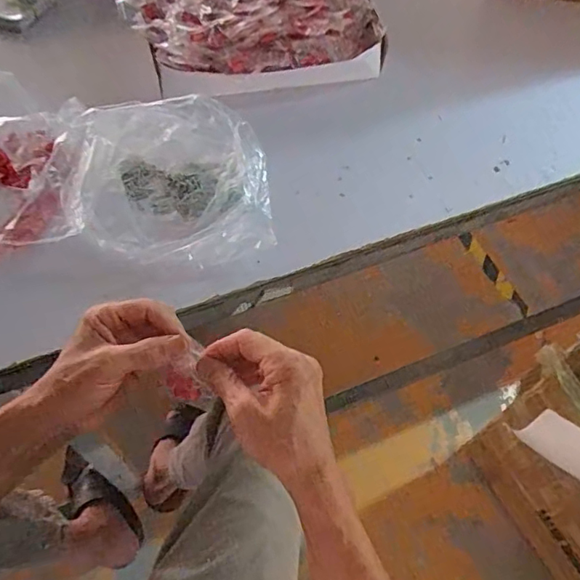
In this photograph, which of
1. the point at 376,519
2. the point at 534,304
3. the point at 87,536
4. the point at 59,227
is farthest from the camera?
the point at 534,304

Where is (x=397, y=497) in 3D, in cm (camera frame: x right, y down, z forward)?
(25.8, 50.0, 124.8)

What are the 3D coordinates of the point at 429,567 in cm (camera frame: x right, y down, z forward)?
(32.1, 63.6, 118.9)

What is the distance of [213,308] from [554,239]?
54.60 inches

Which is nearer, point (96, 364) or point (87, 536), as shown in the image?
point (96, 364)

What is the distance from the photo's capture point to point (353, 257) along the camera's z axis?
636 millimetres

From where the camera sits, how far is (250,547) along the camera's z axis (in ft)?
1.842

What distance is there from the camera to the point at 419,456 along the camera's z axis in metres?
1.289

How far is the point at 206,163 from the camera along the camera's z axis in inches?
26.97

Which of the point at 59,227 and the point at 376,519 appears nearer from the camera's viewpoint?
the point at 59,227

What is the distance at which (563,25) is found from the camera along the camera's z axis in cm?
106.7

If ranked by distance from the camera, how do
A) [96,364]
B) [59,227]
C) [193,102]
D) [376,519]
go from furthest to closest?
1. [376,519]
2. [193,102]
3. [59,227]
4. [96,364]

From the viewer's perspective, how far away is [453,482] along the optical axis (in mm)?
1226

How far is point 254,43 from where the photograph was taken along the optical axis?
0.794m

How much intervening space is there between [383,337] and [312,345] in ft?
0.654

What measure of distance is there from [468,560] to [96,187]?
3.623 ft

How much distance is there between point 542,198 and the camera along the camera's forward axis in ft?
2.364

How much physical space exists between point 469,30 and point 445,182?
1.946 feet

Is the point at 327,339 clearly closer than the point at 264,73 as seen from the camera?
No

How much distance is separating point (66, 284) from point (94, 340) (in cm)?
21.1

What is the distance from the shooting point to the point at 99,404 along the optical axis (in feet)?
1.316

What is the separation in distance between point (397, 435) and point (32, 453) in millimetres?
1036

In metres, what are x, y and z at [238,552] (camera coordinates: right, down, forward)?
(-0.055, 0.282, 0.557)
